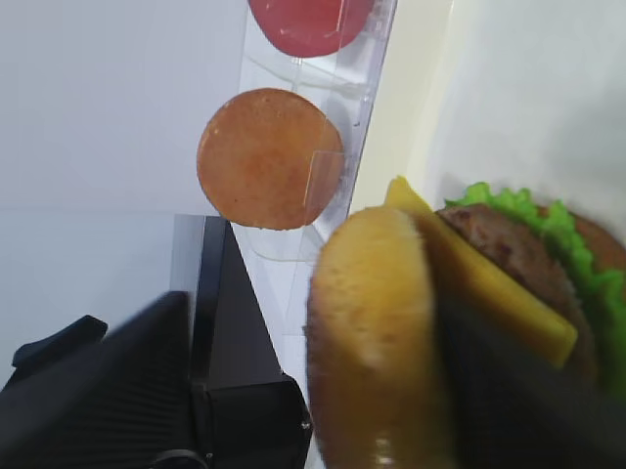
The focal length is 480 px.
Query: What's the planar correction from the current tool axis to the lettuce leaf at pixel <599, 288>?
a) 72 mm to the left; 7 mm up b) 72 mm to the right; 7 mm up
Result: b
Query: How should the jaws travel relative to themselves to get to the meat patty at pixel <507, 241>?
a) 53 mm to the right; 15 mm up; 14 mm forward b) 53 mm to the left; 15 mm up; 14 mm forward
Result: a
